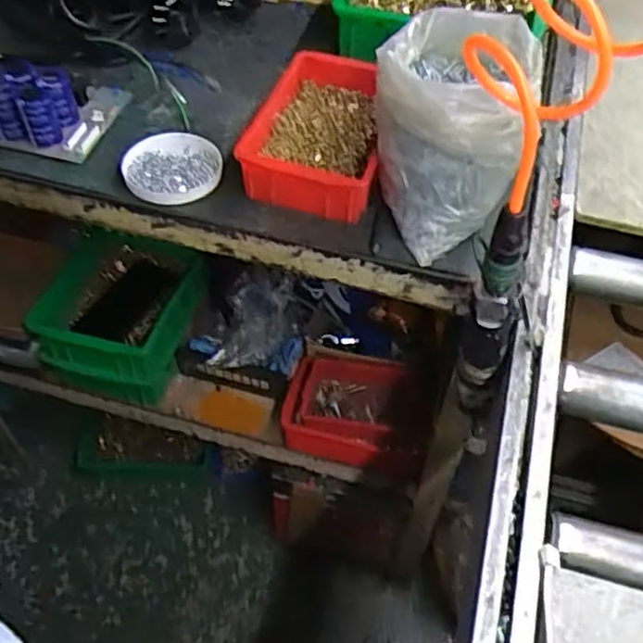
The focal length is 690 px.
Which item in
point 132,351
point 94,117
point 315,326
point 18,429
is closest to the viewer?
point 94,117

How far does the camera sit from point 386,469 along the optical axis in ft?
3.135

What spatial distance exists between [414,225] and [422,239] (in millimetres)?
16

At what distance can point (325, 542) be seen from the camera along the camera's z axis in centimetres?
118.1

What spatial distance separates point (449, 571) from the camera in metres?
1.173

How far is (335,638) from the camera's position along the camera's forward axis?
121.4cm

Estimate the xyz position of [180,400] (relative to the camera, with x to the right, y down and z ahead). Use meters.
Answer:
(-0.207, 0.116, 1.007)

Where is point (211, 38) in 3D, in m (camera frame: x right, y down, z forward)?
(-0.139, -0.358, 0.869)

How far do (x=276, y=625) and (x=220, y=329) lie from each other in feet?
1.856

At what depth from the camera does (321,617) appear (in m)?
1.224

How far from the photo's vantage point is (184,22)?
84.0cm

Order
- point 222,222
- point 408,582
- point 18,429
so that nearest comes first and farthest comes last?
point 222,222, point 408,582, point 18,429

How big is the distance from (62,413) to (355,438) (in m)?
0.712

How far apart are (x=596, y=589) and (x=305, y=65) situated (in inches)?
22.97

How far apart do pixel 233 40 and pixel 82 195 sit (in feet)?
1.058

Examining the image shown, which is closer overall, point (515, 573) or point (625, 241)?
point (515, 573)

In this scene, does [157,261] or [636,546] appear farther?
[157,261]

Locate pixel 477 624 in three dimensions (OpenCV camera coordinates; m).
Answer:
(0.105, 0.205, 0.463)

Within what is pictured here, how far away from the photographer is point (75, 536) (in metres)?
1.290

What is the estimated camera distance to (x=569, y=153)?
78.9 centimetres

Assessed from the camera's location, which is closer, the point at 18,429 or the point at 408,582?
the point at 408,582

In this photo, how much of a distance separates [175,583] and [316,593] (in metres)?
0.258

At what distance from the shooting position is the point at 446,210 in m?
0.646
